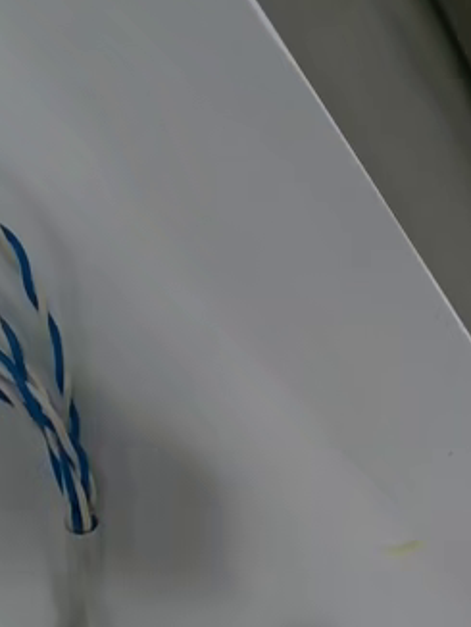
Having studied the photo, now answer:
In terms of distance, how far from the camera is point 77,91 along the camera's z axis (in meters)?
0.100

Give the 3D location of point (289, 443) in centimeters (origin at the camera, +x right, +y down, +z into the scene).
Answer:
(0.8, 2.1, 12.3)

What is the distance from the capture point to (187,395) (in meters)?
0.116

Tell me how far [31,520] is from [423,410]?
0.066 metres

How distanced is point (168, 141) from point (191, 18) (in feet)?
0.054

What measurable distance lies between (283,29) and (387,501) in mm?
78

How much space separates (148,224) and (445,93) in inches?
1.92

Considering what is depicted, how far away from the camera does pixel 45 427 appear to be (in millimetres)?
111

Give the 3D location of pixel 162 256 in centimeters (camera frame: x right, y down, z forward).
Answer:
(-1.1, -0.8, 10.9)

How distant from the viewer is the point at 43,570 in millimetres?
116

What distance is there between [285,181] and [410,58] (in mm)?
26

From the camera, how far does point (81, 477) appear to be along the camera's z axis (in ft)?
0.375

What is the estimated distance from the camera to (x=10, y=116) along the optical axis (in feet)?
0.324

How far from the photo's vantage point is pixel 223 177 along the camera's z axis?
109 mm

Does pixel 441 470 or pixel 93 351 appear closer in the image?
pixel 93 351

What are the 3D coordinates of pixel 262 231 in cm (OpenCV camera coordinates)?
(0.4, -1.2, 11.3)

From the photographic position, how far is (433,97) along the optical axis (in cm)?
11.6

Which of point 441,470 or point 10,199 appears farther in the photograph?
point 441,470

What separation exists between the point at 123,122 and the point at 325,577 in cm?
8.3

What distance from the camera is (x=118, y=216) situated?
10.6cm
